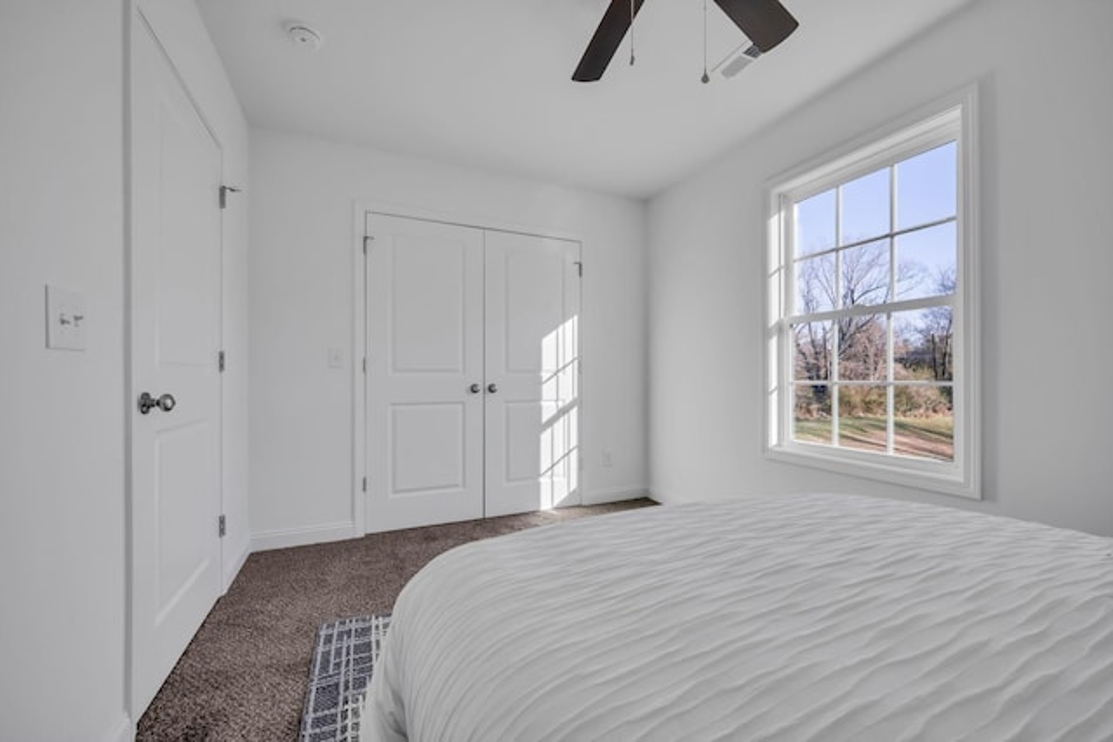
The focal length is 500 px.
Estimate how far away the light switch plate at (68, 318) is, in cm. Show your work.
Edges: (64, 288), (64, 350)
True size: about 13.3 cm
Apparent size = 350 - 288 = 62 px
Distance from the camera = focal length * true size / apparent size = 500 * 13.3 / 62 = 107.3 cm
